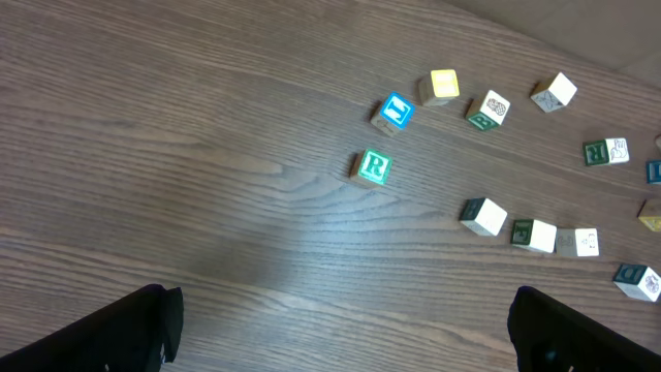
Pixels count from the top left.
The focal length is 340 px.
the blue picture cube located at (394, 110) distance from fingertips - 28.2 cm
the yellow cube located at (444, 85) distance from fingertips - 32.7 cm
